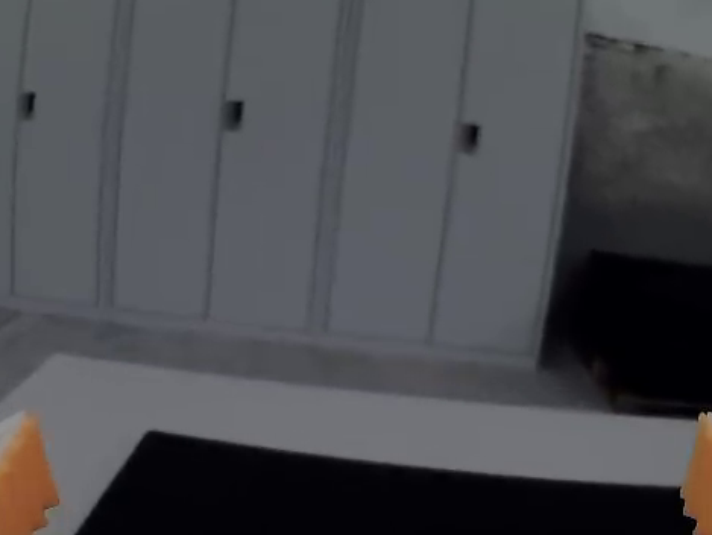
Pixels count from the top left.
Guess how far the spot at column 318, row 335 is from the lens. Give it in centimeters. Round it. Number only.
359

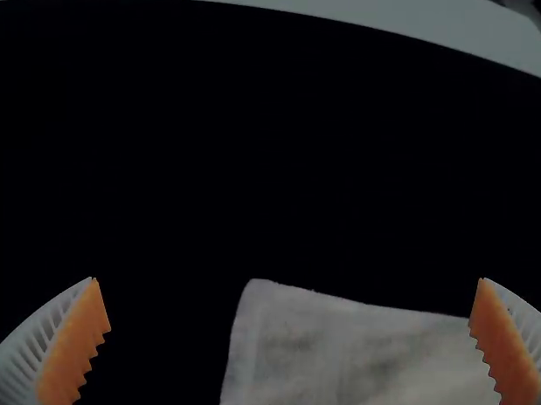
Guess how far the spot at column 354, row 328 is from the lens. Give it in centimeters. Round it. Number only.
35

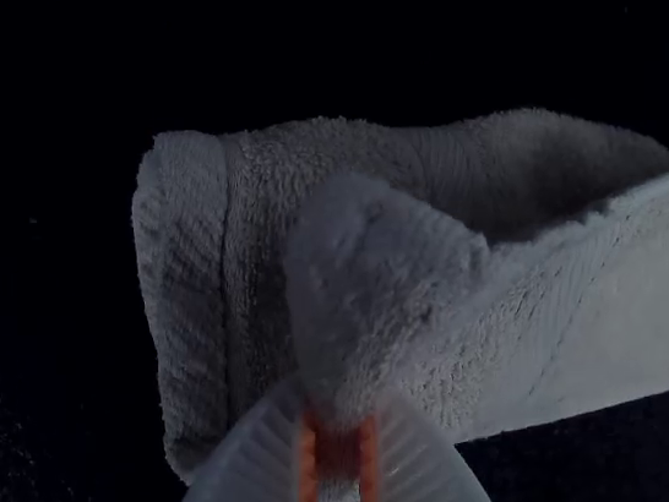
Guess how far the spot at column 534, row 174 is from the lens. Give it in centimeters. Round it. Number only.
16

